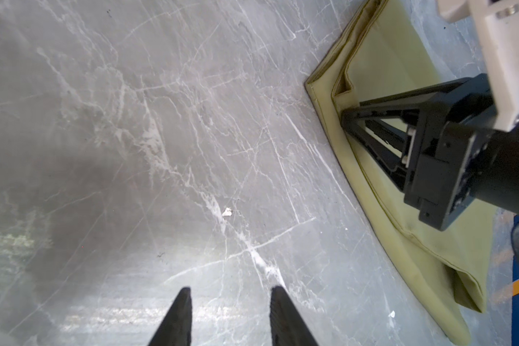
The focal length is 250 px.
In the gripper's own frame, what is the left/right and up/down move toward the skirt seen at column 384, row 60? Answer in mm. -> Go 162 millimetres right and 61 millimetres up.
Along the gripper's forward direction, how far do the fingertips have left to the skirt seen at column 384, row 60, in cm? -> That'd be 21.0 centimetres.
